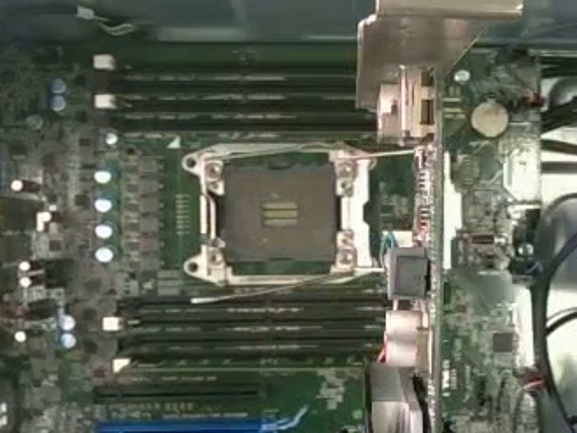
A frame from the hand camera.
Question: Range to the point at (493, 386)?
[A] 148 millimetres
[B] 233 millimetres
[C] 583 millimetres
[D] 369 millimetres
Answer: D

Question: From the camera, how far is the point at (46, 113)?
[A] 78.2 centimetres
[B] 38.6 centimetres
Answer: B

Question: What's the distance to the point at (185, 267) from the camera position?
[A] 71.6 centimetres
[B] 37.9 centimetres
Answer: B

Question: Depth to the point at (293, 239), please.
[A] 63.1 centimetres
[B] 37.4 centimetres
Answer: B

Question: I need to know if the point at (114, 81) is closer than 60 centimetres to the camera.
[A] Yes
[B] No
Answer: A

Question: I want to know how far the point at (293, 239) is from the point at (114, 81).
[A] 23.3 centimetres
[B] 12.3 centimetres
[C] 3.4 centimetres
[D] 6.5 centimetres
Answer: B

